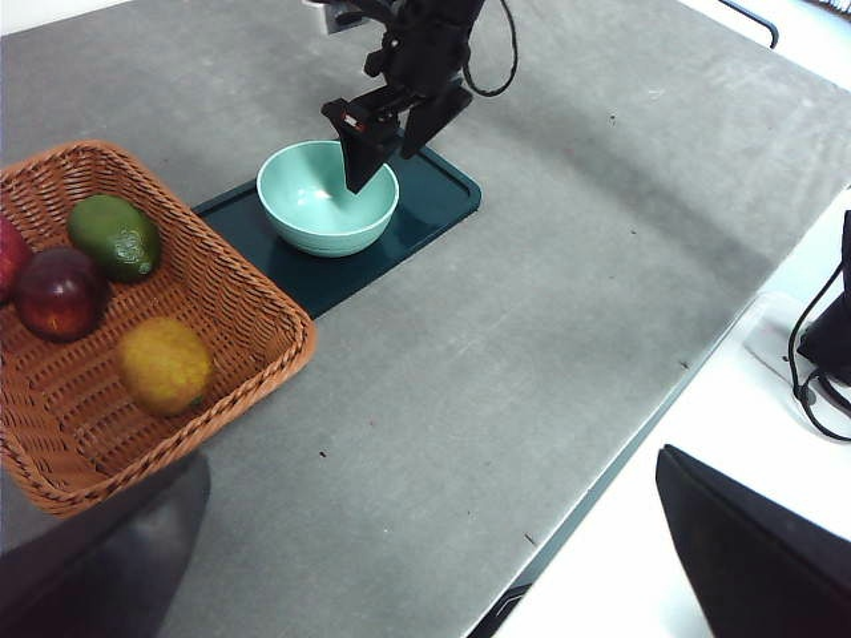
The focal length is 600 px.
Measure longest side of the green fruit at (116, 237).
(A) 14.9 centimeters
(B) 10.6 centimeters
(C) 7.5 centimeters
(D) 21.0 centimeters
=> (C) 7.5 centimeters
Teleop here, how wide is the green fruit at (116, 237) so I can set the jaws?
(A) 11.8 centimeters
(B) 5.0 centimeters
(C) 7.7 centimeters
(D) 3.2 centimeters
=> (B) 5.0 centimeters
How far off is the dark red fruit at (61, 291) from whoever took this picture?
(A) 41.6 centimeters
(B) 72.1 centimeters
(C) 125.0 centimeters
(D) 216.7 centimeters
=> (A) 41.6 centimeters
